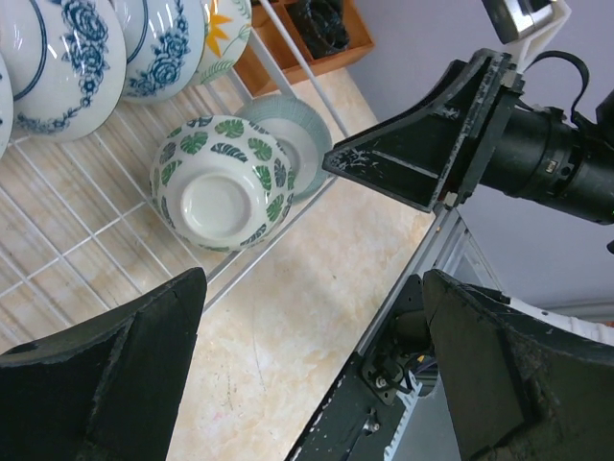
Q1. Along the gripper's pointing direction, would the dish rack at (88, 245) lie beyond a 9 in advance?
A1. No.

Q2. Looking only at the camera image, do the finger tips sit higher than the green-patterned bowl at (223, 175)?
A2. No.

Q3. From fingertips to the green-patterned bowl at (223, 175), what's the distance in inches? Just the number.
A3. 5.8

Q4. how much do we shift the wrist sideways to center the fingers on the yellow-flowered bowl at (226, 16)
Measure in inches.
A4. 3.0 left

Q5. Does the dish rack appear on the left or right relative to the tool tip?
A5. left

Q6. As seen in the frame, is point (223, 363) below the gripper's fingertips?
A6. Yes.

